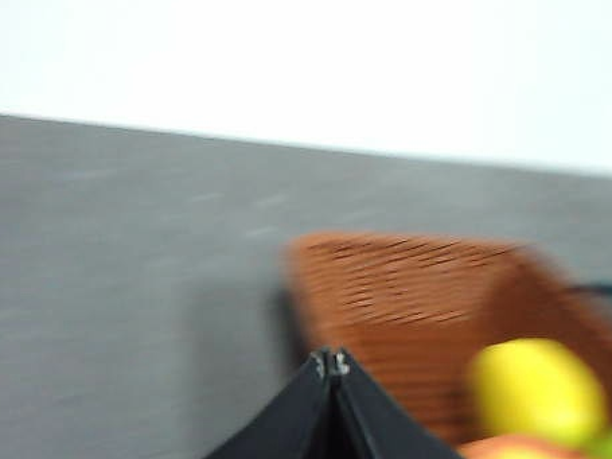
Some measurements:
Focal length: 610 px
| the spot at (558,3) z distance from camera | 30.6 inches. |
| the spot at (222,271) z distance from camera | 19.1 inches. |
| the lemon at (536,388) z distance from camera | 11.6 inches. |
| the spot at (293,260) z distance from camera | 15.2 inches. |
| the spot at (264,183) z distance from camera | 26.6 inches. |
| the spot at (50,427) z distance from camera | 12.2 inches. |
